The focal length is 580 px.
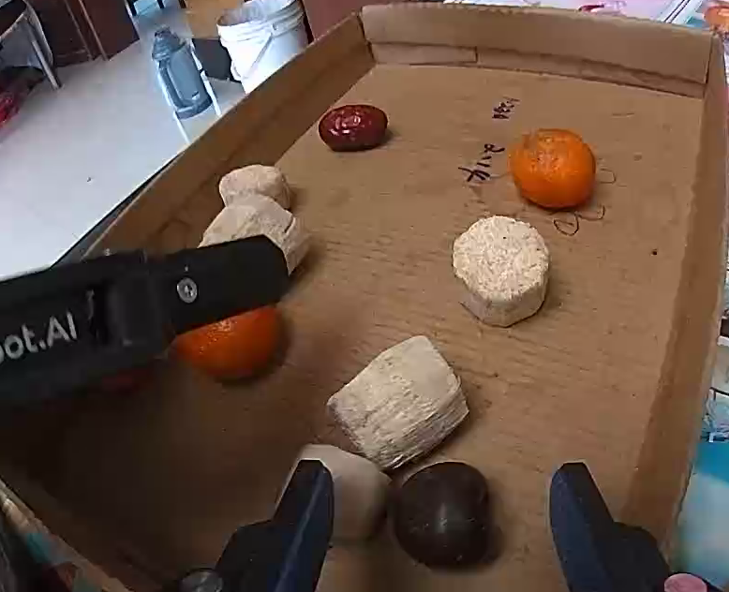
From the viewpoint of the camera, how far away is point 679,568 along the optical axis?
0.116 meters

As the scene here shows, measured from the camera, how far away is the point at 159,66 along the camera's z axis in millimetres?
1982

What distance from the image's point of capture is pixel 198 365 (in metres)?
0.179

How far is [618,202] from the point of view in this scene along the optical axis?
20.2 cm

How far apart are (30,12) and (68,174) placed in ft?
5.402

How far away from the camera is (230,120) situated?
25.5 cm

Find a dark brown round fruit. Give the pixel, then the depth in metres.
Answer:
(445, 513), 0.124 metres

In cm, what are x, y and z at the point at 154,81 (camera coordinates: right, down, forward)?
(-106.1, -105.4, 258.3)

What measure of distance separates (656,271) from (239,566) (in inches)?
6.30

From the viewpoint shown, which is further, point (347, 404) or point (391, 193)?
point (391, 193)

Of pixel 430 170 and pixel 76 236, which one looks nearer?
pixel 430 170

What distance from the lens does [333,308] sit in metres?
0.199

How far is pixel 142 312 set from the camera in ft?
0.273

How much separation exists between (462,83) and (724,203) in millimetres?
178

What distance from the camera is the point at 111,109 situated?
8.195 ft

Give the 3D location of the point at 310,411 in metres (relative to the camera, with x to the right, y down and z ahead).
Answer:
(-0.017, 0.035, 0.174)

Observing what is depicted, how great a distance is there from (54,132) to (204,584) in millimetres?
3079

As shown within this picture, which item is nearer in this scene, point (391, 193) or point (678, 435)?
point (678, 435)

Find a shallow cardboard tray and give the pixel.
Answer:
(715,204)
